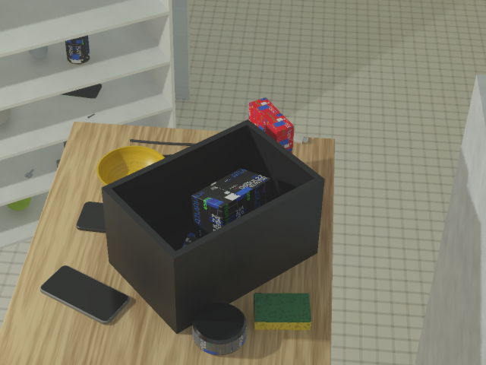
The sponge at (282, 311) appears at a camera distance of 5.1 feet.
Measured point to point, the sponge at (282, 311) and the box at (228, 200) are 0.6 feet apart.
A string stretched from point (256, 238) to point (259, 283) would measure 0.4 feet.
Seen from the camera, point (259, 283) lies at a depth of 5.3 feet.
Relative to the camera, the box at (228, 200) sits at a depth of 5.1 feet.
The distance separating the phone at (85, 294) and the can at (219, 328) is roughly 0.8 feet.
The real-world distance between point (237, 17) and point (115, 230) is approximately 8.2 feet.
